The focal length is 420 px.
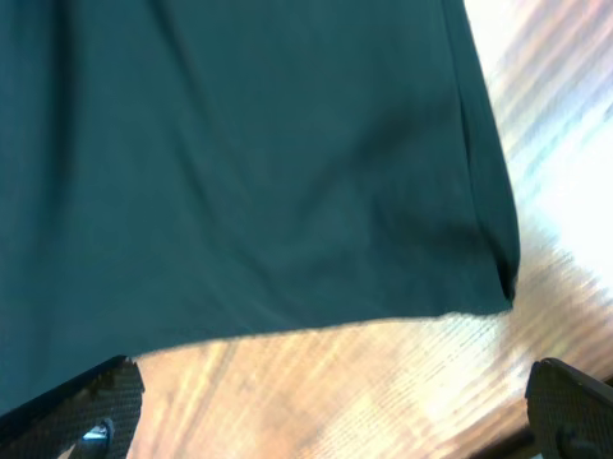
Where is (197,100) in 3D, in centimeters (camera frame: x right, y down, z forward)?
(-5.8, -7.0, 22.7)

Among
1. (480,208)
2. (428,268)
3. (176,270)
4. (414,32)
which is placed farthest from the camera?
(176,270)

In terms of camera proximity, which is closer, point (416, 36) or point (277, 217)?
point (416, 36)

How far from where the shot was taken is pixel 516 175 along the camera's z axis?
0.20 meters

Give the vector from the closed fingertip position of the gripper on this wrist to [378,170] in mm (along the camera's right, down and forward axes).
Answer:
(32, -65, 120)

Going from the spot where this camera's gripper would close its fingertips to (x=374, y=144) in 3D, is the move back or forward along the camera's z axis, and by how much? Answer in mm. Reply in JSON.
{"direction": "forward", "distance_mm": 115}

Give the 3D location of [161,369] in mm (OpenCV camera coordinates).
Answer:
(-119, 115, 349)

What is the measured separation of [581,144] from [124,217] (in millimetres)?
266

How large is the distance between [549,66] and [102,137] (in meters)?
0.24

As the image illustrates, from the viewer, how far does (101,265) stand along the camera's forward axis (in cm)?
30.5

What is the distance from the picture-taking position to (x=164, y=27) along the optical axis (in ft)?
0.70

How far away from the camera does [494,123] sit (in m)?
0.19

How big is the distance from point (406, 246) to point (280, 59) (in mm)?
119

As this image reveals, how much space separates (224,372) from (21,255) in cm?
17.8

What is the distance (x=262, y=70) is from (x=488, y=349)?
0.679 feet

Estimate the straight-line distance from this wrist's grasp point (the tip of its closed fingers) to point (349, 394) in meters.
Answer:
0.22

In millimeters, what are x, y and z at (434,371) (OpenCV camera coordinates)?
(84, 93, 266)

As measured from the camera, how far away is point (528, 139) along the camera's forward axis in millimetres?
187

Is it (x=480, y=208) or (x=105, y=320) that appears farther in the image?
(x=105, y=320)

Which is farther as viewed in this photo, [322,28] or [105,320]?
[105,320]

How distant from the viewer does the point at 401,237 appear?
228 mm

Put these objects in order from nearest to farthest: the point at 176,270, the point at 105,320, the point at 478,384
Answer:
the point at 478,384, the point at 176,270, the point at 105,320

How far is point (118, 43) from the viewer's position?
22.6 cm

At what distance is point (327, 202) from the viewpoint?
23.2cm

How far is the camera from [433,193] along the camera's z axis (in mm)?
211

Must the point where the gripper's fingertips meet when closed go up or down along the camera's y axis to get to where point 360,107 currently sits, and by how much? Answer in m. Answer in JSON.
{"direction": "up", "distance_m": 0.095}

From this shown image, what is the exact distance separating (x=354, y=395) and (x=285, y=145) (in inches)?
7.34
